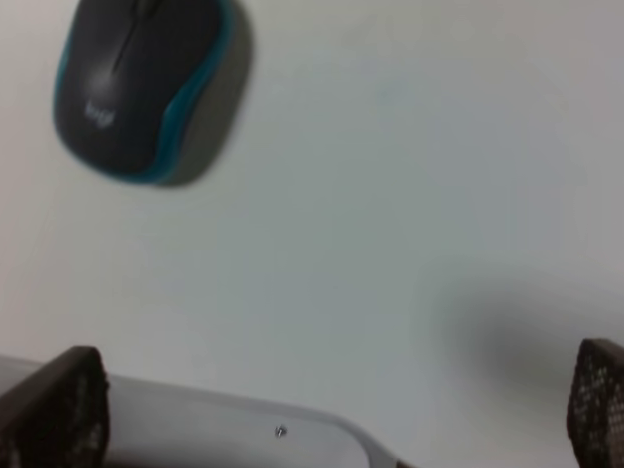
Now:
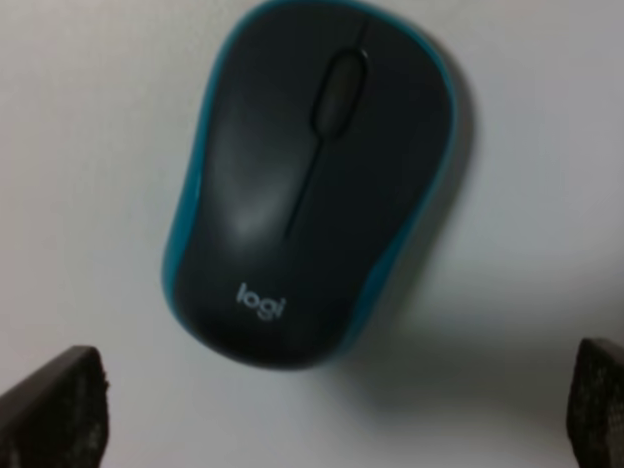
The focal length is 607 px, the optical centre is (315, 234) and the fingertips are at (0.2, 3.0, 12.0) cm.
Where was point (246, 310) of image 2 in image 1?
[91, 120]
